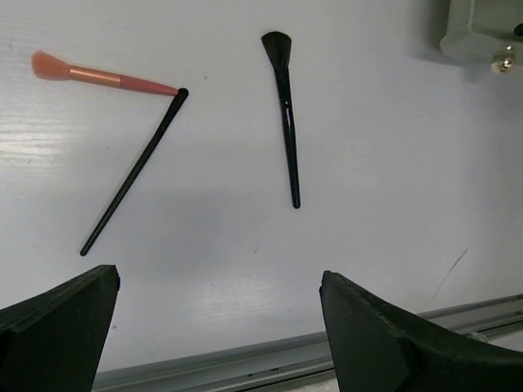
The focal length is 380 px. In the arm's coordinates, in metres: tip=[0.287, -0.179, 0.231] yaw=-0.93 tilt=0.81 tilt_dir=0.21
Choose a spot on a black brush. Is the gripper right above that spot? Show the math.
Black brush: at (277, 43)
Going straight down, the gripper lands at: (133, 216)
Error right in the image ≈ 0.140 m
Error up in the image ≈ 0.163 m
Image right, in the arm's axes = (cos(yaw), sin(yaw)) = (cos(-0.93), sin(-0.93)) = (0.598, -0.802)
Image up, in the arm's axes = (-sin(yaw), cos(yaw)) = (0.802, 0.598)
Move = error right × image right + error up × image up = 0.140 × (0.598, -0.802) + 0.163 × (0.802, 0.598) = (0.214, -0.015) m
Target = tip + move = (0.287, -0.179) + (0.214, -0.015) = (0.501, -0.194) m
Distance to move = √(0.214² + (-0.015)²) = 0.215 m
Lined up (within 0.02 m)? 0.215 ≥ 0.02, so no
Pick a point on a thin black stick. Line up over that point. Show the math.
Thin black stick: at (184, 93)
Going straight down, the gripper lands at: (133, 216)
Error right in the image ≈ 0.049 m
Error up in the image ≈ 0.111 m
Image right, in the arm's axes = (cos(yaw), sin(yaw)) = (cos(-0.93), sin(-0.93)) = (0.598, -0.802)
Image up, in the arm's axes = (-sin(yaw), cos(yaw)) = (0.802, 0.598)
Move = error right × image right + error up × image up = 0.049 × (0.598, -0.802) + 0.111 × (0.802, 0.598) = (0.118, 0.027) m
Target = tip + move = (0.287, -0.179) + (0.118, 0.027) = (0.405, -0.152) m
Distance to move = √(0.118² + 0.027²) = 0.121 m
Lined up already (within 0.02 m)? 0.121 ≥ 0.02, so no
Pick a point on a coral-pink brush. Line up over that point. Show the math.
Coral-pink brush: at (49, 67)
Going straight down, the gripper lands at: (133, 216)
Error right in the image ≈ -0.062 m
Error up in the image ≈ 0.123 m
Image right, in the arm's axes = (cos(yaw), sin(yaw)) = (cos(-0.93), sin(-0.93)) = (0.598, -0.802)
Image up, in the arm's axes = (-sin(yaw), cos(yaw)) = (0.802, 0.598)
Move = error right × image right + error up × image up = -0.062 × (0.598, -0.802) + 0.123 × (0.802, 0.598) = (0.062, 0.123) m
Target = tip + move = (0.287, -0.179) + (0.062, 0.123) = (0.349, -0.056) m
Distance to move = √(0.062² + 0.123²) = 0.138 m
Lined up already (within 0.02 m)? 0.138 ≥ 0.02, so no
